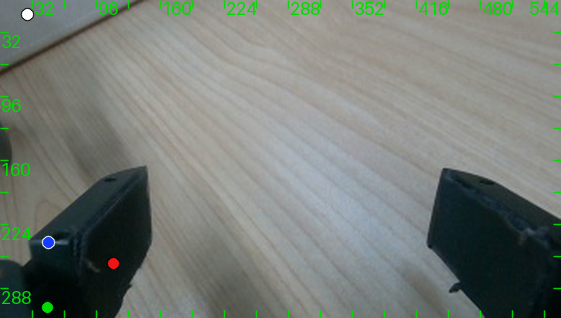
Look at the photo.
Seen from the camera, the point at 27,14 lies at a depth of 20.1 cm.
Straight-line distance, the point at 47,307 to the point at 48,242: 1.3 cm.
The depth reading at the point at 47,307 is 6.1 cm.
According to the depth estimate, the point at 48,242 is 5.9 cm from the camera.
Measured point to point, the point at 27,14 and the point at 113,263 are 20.1 cm apart.
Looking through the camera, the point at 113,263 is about 7.3 cm away.
